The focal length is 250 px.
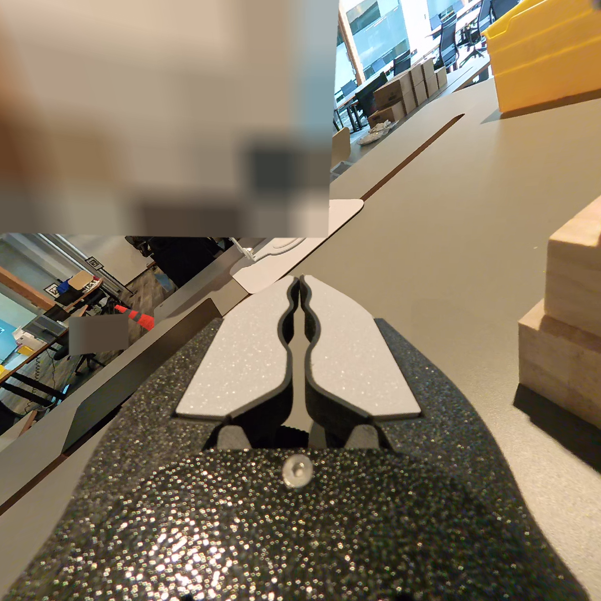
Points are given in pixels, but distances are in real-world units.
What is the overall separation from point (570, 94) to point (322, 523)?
500 mm

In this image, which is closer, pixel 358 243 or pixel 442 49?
pixel 358 243

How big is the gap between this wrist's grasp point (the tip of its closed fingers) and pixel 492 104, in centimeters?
51.1

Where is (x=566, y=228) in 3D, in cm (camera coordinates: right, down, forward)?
(8.4, -2.3, 8.0)

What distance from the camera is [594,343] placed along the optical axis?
87 millimetres

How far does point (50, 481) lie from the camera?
0.924 feet

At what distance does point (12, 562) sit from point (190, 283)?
2.029 metres

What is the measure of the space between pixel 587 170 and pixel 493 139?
15.3 cm

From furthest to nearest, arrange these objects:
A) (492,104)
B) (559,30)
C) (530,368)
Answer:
(492,104)
(559,30)
(530,368)

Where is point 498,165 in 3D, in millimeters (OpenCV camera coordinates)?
(221, -151, 281)

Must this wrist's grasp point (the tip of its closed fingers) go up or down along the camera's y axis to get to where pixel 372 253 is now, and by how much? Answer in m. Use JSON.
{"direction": "up", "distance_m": 0.044}

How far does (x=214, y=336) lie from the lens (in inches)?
3.46

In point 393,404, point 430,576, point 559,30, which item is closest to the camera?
point 430,576

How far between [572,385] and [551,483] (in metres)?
0.041

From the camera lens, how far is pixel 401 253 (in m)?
0.256

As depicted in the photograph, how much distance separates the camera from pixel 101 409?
344 millimetres

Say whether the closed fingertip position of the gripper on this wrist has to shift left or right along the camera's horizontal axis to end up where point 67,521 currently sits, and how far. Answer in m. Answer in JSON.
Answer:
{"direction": "left", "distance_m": 0.042}

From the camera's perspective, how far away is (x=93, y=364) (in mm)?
4097

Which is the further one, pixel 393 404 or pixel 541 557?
pixel 393 404

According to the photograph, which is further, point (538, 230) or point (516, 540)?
point (538, 230)

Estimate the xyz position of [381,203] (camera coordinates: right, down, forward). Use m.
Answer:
(0.115, -0.138, 0.359)

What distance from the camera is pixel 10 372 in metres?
3.218

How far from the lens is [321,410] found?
0.234 ft

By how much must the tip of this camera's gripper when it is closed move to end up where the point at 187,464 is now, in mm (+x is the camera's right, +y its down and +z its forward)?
(-23, 43, -93)

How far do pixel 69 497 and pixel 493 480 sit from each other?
0.367m

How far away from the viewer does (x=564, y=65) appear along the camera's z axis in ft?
0.946

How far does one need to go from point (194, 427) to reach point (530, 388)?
15.8cm
